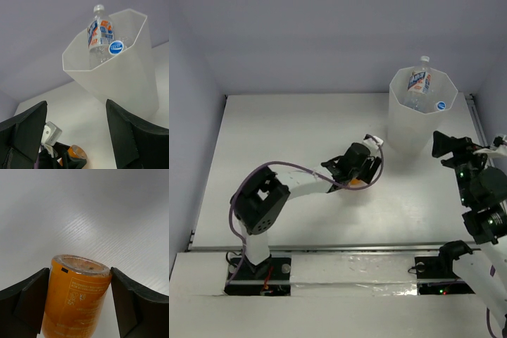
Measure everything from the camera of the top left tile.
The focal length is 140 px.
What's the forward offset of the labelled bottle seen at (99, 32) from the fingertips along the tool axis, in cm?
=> 24.6 cm
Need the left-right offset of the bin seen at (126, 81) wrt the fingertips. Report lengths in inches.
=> 4.0 in right
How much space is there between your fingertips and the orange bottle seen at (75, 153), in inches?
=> 12.0 in
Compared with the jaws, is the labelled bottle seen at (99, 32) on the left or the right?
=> right
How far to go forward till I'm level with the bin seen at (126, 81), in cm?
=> 11.4 cm
